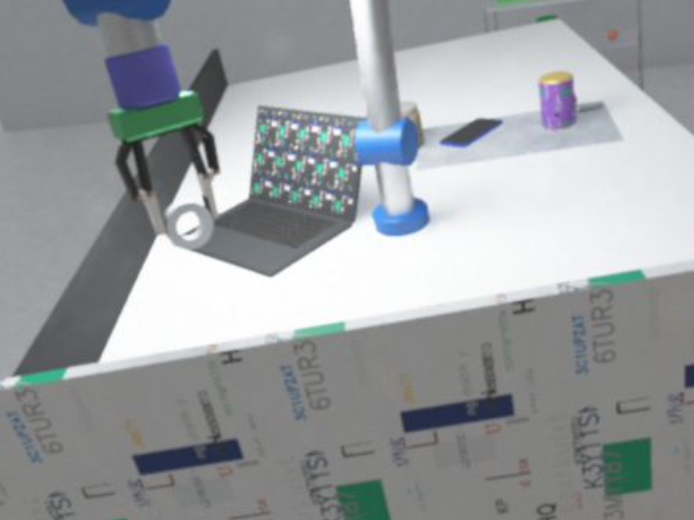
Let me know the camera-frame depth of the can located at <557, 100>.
1.73 metres
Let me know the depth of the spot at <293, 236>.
1.53 metres
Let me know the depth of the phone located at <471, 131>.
1.84 metres
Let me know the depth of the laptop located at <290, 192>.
1.65 metres
